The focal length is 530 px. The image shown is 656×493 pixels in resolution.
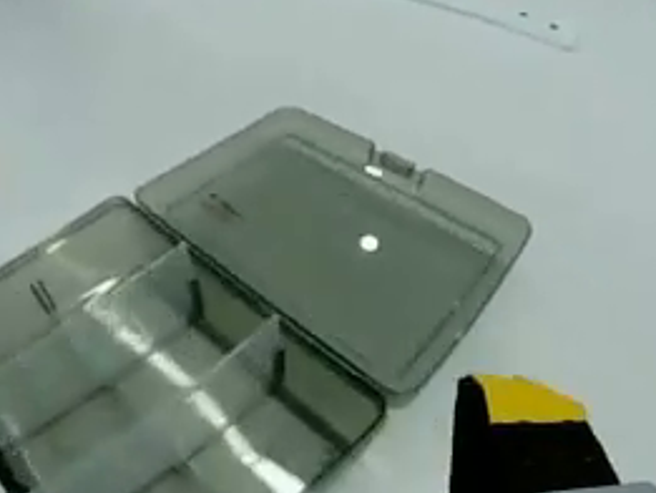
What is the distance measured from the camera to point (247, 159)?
0.285 metres

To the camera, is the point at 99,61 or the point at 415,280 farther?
the point at 99,61

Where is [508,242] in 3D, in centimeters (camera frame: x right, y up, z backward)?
(8.6, -0.1, -24.2)

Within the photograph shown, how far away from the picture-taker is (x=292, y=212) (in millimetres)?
261

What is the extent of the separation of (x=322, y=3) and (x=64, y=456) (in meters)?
0.448

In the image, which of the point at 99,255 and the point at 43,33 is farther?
the point at 43,33

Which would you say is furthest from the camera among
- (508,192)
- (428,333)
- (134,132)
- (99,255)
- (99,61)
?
(99,61)

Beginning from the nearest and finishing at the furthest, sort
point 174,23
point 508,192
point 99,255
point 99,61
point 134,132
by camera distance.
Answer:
1. point 99,255
2. point 508,192
3. point 134,132
4. point 99,61
5. point 174,23

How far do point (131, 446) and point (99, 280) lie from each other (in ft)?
0.374

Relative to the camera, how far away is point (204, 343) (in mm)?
238

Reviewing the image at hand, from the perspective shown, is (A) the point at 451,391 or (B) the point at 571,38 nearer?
(A) the point at 451,391

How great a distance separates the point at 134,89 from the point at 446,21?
28.7cm

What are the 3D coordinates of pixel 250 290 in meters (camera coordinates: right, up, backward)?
(-0.030, -0.017, -0.206)

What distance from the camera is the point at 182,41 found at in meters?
0.438

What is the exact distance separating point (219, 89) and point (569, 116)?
264mm

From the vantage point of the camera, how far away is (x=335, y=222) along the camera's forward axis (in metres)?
0.257

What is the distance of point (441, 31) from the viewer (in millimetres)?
437

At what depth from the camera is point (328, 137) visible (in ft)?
0.958

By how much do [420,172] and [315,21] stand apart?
0.253 metres

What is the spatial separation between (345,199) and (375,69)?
0.172 m

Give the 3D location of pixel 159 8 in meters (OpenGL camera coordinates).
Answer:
(-0.168, 0.247, -0.492)

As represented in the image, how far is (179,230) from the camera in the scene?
244 millimetres

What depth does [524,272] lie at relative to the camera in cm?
26.7
